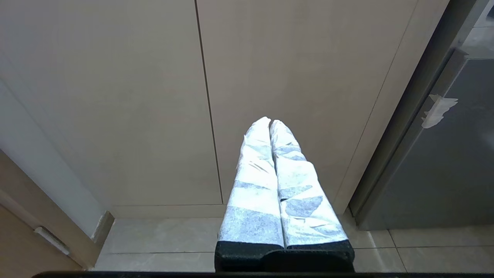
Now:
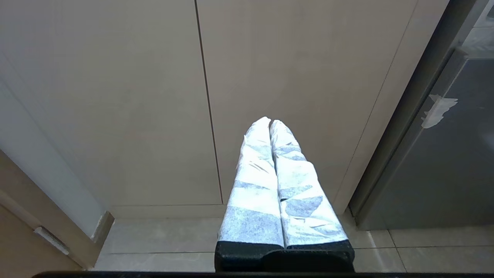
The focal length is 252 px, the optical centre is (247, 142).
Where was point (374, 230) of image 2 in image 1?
[374, 230]
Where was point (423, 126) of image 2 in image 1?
[424, 126]
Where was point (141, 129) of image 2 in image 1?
[141, 130]
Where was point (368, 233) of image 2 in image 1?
[368, 233]
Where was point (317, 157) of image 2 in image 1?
[317, 157]
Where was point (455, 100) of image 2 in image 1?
[455, 100]
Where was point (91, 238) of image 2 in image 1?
[91, 238]
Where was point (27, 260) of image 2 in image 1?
[27, 260]
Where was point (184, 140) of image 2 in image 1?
[184, 141]
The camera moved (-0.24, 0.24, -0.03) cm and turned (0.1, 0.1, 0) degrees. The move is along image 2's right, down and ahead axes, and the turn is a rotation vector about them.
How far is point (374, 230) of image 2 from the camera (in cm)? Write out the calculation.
Same point in image 1: (374, 230)
Lens distortion: small
Corrected for the turn = (374, 230) rotated by (-0.1, -0.1, 0) degrees = (374, 230)
Shift in x = 374 - 374 = 0 px, too small to triangulate
Estimated depth ≈ 116.9 cm
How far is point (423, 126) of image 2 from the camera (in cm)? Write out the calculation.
Same point in image 1: (424, 126)
Lens distortion: small
Corrected for the turn = (424, 126) rotated by (-0.1, -0.1, 0) degrees = (423, 126)
Shift in x = 423 - 423 = 0 px, too small to triangulate
Estimated depth ≈ 74.5 cm
